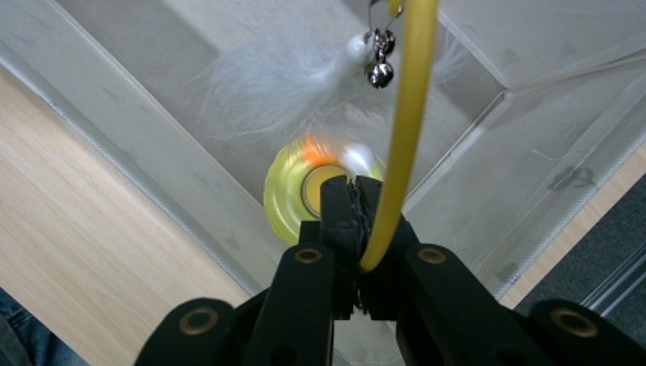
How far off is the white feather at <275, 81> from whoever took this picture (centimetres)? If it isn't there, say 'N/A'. 33.6
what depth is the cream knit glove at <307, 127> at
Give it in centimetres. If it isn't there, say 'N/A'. N/A
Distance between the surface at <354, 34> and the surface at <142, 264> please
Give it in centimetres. 32.5
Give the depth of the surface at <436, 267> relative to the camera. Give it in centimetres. 6.9
